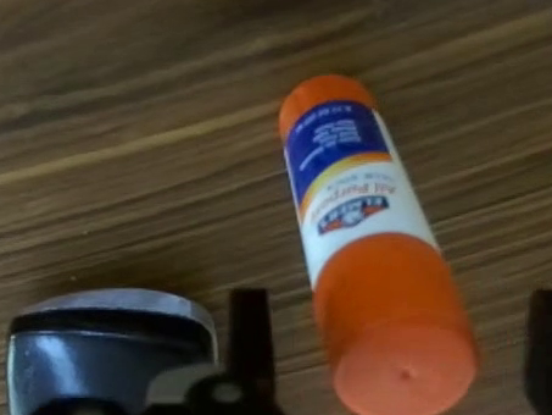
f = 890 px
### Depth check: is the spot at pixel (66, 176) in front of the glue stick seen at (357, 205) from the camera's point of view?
No.

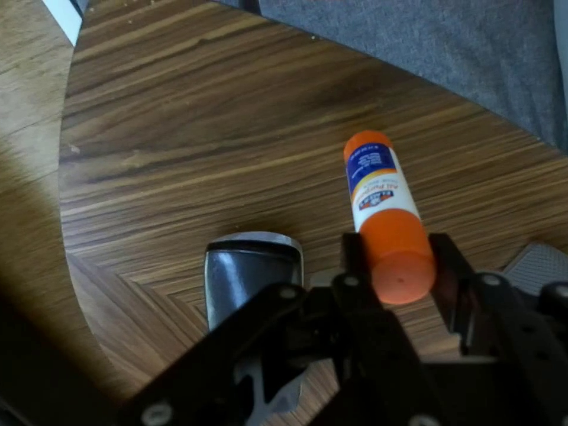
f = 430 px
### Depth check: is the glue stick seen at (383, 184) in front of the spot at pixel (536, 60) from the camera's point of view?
Yes.

